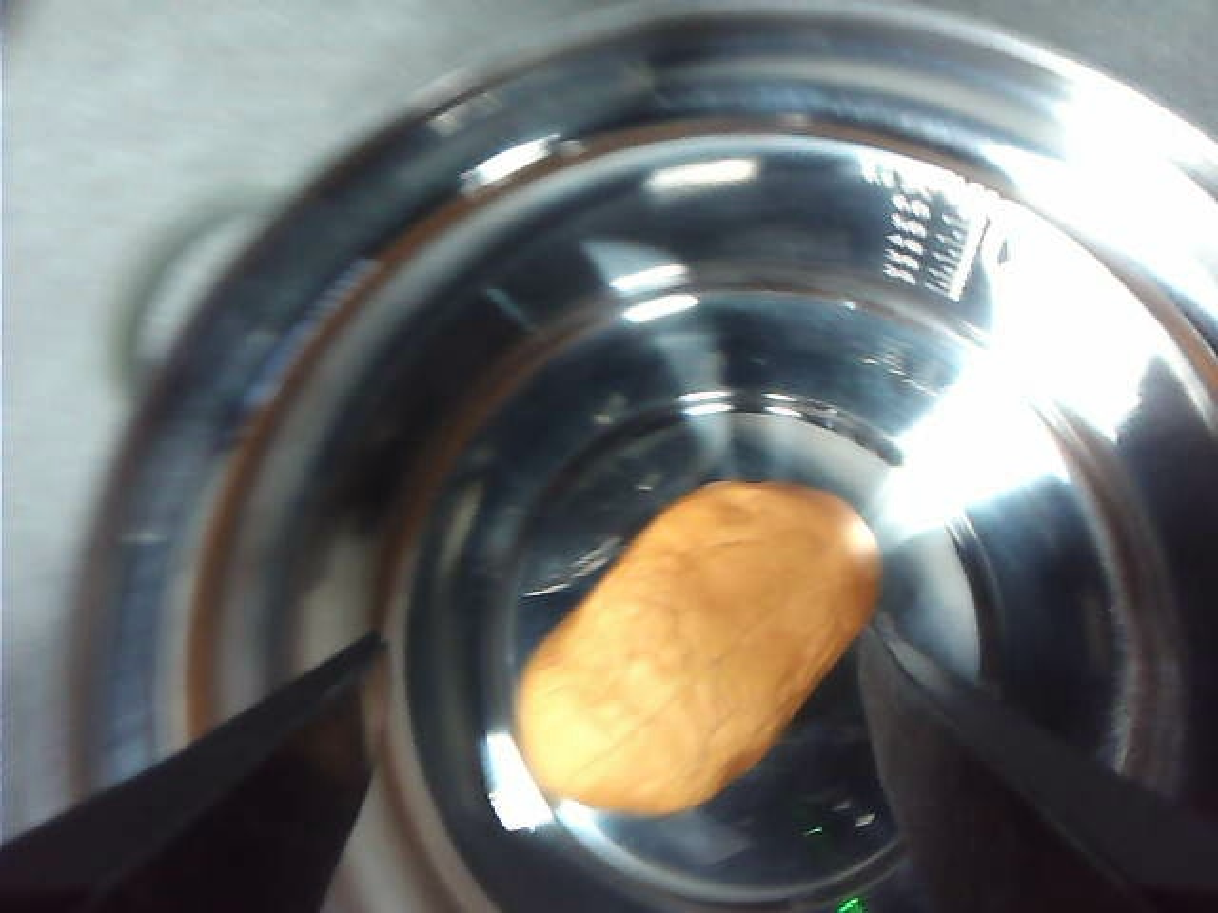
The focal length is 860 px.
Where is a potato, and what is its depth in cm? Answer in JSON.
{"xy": [661, 689], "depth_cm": 16.8}
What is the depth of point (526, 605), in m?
0.250
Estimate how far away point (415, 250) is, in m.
0.185
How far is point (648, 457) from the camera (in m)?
0.252
